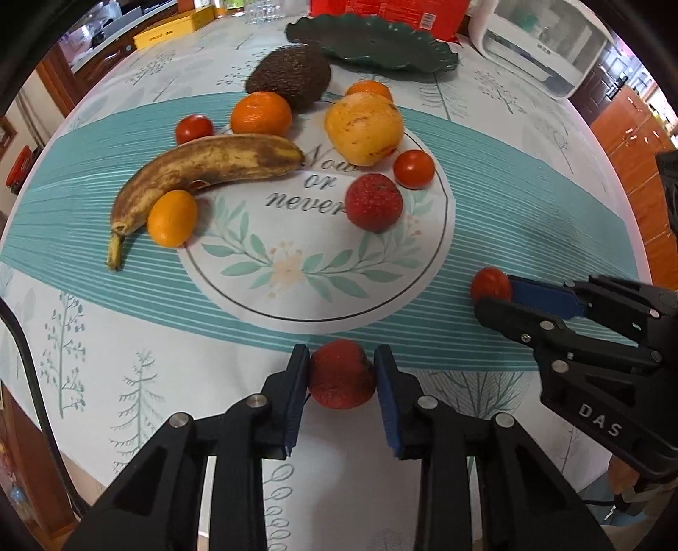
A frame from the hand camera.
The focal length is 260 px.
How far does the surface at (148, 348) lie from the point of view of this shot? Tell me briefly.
Estimated at 12.7 centimeters.
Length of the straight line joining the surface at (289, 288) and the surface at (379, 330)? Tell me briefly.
Close to 5.6 centimeters.
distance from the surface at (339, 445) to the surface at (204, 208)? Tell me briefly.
16.9 centimeters or so.
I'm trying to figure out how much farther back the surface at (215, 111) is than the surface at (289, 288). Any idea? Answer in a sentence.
Depth difference is 4.0 centimeters.
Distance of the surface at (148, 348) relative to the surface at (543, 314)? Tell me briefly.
approx 21.8 centimeters
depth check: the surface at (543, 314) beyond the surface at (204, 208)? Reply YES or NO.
NO.
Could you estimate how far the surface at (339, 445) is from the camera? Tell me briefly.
Depth: 12.3 centimeters.
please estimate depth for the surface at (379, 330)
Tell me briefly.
Somewhere near 14.3 centimeters.
